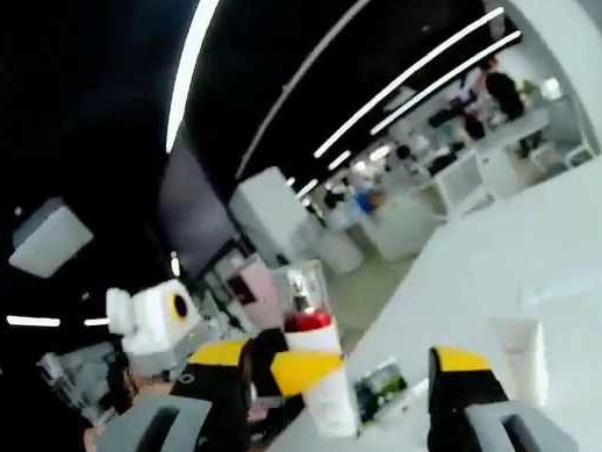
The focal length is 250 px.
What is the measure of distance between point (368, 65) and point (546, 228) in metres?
4.083

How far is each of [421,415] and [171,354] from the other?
392 mm

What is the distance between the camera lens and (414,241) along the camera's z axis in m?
2.700

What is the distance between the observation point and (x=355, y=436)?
331 mm

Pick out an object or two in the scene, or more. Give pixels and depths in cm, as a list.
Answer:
- bottle [332,400]: 16.4 cm
- tube [527,359]: 13.4 cm
- packet [380,390]: 41.0 cm

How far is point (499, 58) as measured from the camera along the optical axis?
280.4 centimetres

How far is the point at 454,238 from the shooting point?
81.0cm

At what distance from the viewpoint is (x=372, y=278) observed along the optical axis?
10.307ft

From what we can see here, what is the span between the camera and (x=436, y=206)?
236.9 centimetres

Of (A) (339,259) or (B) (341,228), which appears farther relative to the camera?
(A) (339,259)

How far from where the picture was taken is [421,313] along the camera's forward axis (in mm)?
573

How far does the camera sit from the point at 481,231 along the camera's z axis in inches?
27.24

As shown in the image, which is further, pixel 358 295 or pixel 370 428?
pixel 358 295

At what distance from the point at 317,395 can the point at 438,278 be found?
0.650 m

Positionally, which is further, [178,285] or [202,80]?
[202,80]

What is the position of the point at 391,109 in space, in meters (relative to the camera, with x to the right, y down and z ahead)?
(1.847, -2.516, 4.614)

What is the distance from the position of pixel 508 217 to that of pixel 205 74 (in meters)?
2.852

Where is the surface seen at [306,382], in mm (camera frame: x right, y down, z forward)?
(0, 108, 146)
